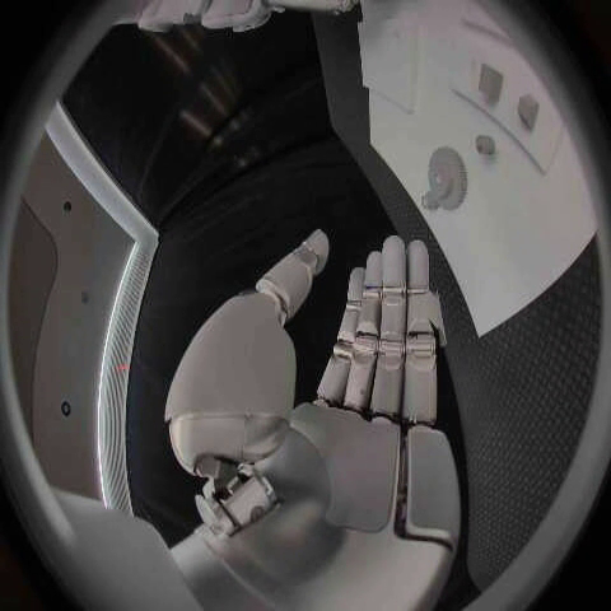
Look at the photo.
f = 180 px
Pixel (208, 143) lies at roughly 1009 mm from the camera.
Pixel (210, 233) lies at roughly 1220 mm from the camera.
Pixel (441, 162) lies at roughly 135 mm from the camera.
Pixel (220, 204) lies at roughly 1307 mm from the camera.
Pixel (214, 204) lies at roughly 1340 mm from the camera.
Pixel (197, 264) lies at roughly 1156 mm from the camera.
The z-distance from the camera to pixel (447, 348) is 263 mm.
